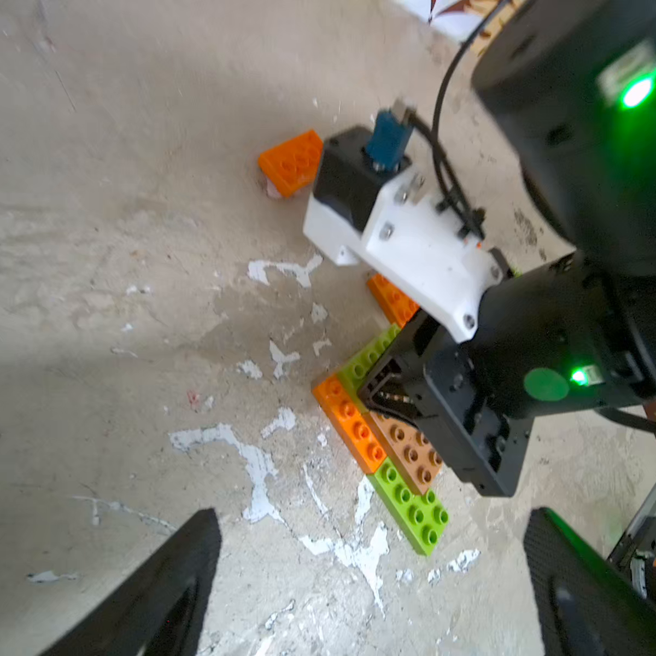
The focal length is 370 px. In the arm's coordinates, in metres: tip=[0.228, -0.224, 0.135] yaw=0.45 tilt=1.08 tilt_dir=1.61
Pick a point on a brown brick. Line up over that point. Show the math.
Brown brick: pixel (406, 449)
Going straight down, the gripper lands at: (227, 527)
Error right in the image: about 0.102 m
Error up in the image: about 0.043 m
Image right, in the arm's axes = (cos(yaw), sin(yaw)) = (cos(0.45), sin(0.45)) = (0.900, 0.435)
Image up, in the arm's axes = (-sin(yaw), cos(yaw)) = (-0.435, 0.900)
Move = error right * image right + error up * image up = 0.102 * (0.900, 0.435) + 0.043 * (-0.435, 0.900) = (0.073, 0.083) m
Target = tip + move = (0.228, -0.224) + (0.073, 0.083) = (0.301, -0.141) m
Distance to move = sqrt(0.073^2 + 0.083^2) = 0.111 m
Lined up before moving (within 0.02 m)? 0.111 >= 0.02, so no
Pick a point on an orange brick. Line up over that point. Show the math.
Orange brick: pixel (351, 425)
Going straight down, the gripper lands at: (227, 527)
Error right in the image: about 0.066 m
Error up in the image: about 0.055 m
Image right, in the arm's axes = (cos(yaw), sin(yaw)) = (cos(0.45), sin(0.45)) = (0.900, 0.435)
Image up, in the arm's axes = (-sin(yaw), cos(yaw)) = (-0.435, 0.900)
Move = error right * image right + error up * image up = 0.066 * (0.900, 0.435) + 0.055 * (-0.435, 0.900) = (0.035, 0.078) m
Target = tip + move = (0.228, -0.224) + (0.035, 0.078) = (0.263, -0.146) m
Distance to move = sqrt(0.035^2 + 0.078^2) = 0.085 m
Lined up before moving (within 0.02 m)? 0.085 >= 0.02, so no
